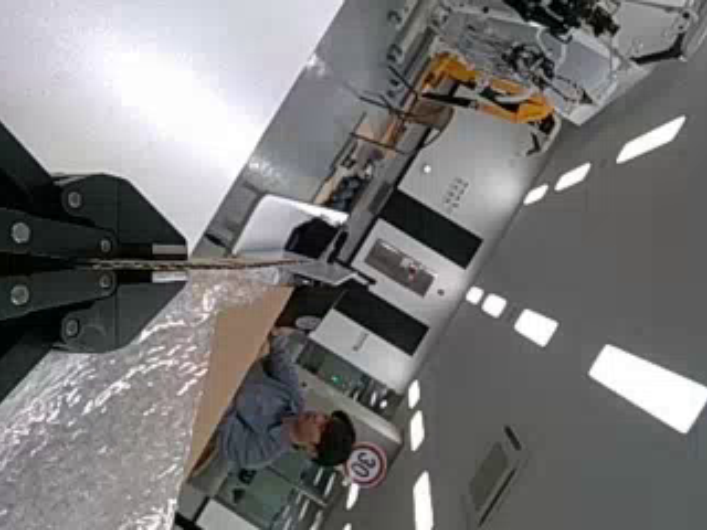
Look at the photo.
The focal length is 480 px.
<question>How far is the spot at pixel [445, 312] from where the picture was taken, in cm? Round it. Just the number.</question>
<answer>1061</answer>
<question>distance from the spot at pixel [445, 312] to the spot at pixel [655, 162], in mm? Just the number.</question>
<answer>6366</answer>
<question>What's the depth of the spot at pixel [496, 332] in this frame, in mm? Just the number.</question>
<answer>6737</answer>
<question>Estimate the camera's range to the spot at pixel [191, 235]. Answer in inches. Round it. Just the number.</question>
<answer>22</answer>
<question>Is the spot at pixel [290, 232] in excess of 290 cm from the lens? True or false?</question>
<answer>False</answer>
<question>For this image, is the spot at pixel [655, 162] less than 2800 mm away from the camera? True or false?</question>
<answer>False</answer>
